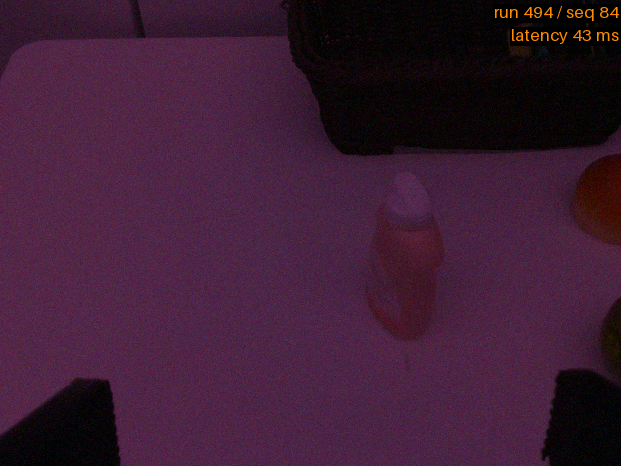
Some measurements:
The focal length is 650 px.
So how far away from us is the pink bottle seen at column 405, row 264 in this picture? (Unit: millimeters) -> Roughly 368 millimeters
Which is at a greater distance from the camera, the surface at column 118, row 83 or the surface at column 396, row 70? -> The surface at column 118, row 83
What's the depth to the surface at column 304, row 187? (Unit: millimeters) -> Roughly 526 millimeters
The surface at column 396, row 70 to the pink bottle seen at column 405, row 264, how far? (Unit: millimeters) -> Roughly 158 millimeters
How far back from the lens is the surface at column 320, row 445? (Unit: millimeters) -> Roughly 382 millimeters
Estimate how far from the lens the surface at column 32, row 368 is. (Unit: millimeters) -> Roughly 417 millimeters
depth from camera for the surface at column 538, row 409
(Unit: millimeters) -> Roughly 397 millimeters
